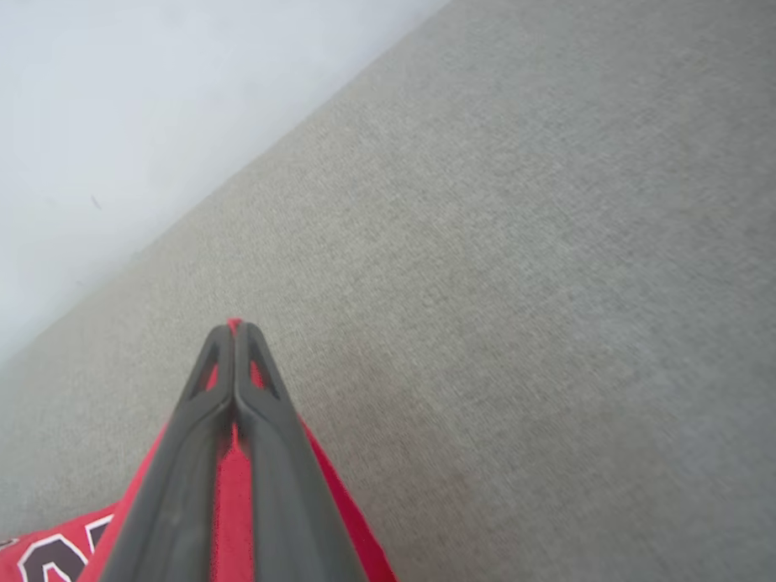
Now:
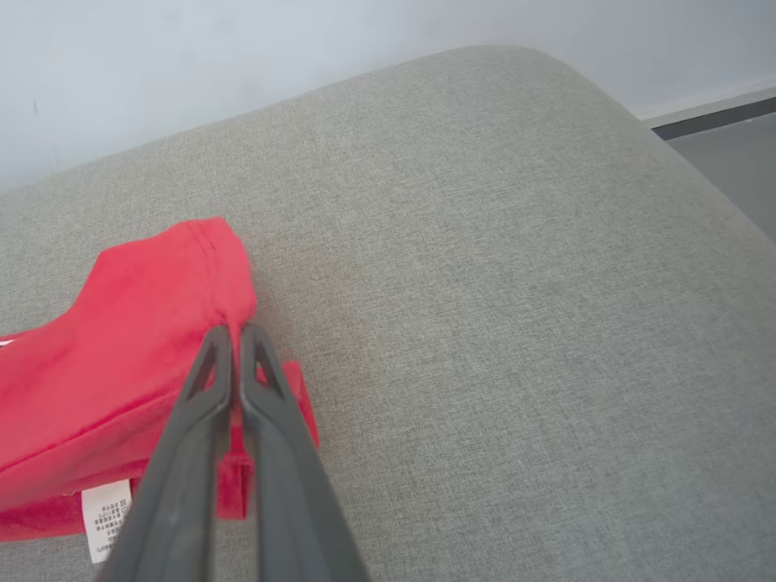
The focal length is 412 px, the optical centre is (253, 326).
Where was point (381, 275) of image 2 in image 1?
[517, 275]
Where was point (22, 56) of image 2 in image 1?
[69, 165]
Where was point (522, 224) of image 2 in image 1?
[698, 145]
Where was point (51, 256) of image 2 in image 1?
[142, 352]
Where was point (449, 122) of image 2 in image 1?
[536, 49]
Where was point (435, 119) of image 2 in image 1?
[515, 53]
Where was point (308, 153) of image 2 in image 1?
[371, 153]
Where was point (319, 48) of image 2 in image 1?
[343, 31]
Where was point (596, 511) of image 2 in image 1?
out of view
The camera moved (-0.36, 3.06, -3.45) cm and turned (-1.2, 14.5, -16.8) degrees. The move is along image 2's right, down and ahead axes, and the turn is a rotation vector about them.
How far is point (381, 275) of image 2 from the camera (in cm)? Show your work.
Match in image 1: (517, 275)
Lens distortion: small
Corrected for the turn = (517, 275) rotated by (1.2, -14.5, 16.8) degrees = (393, 328)
Disparity in y = 328 - 275 = 53 px
Pixels from centre = 328 - 326 = 2 px
Depth = (focal length × move down - pixels from centre × move ahead) / disparity = (412 × 3.06 - 2 × (-3.45)) / 53 = (1260.72 - (-6.9)) / 53 = 1267.62 / 53 = 23.9 cm
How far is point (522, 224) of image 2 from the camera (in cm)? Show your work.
Match in image 1: (698, 145)
Lens distortion: too large to triangulate
Depth ≈ 23.8 cm
